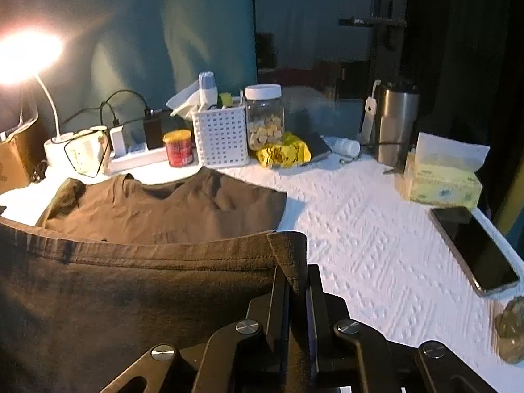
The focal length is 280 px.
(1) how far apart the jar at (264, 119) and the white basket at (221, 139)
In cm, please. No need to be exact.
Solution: Just about 9 cm.
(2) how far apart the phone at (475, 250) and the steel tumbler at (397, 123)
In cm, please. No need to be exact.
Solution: Just about 27 cm.
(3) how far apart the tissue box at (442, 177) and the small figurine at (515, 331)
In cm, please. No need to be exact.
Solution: Just about 25 cm.
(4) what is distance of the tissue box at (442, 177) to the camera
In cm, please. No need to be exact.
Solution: 37 cm, roughly.
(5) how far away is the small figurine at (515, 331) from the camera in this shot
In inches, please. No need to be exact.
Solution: Around 7 in.
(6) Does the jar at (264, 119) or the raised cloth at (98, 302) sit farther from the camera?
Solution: The more distant is the jar.
